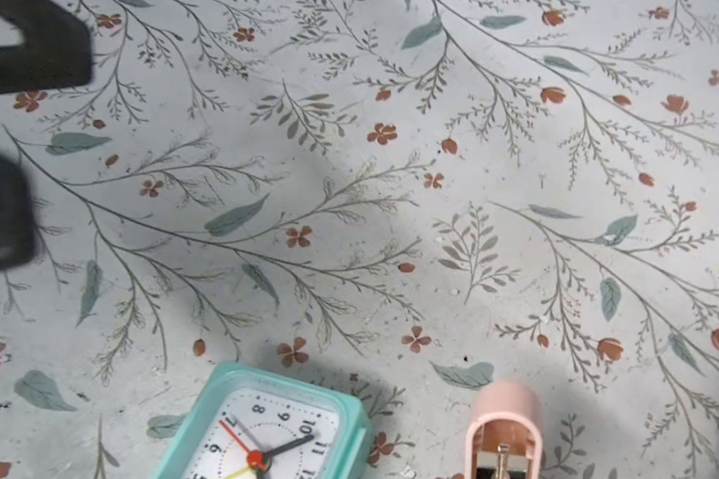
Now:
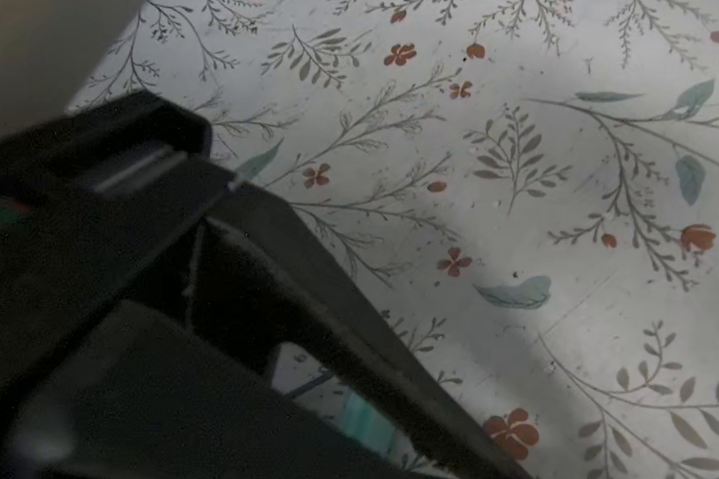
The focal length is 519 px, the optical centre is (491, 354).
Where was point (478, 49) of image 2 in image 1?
[452, 144]
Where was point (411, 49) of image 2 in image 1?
[393, 131]
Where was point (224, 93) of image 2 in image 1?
[213, 135]
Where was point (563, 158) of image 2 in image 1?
[513, 261]
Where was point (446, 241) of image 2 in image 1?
[410, 319]
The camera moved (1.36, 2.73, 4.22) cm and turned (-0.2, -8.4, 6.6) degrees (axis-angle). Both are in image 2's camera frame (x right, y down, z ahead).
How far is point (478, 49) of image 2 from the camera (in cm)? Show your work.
In image 1: (452, 144)
Lens distortion: small, but non-square pixels can throw off triangulation
Depth ~ 25.2 cm
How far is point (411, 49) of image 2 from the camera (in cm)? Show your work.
In image 1: (393, 131)
Lens distortion: small, but non-square pixels can throw off triangulation
Depth ~ 26.0 cm
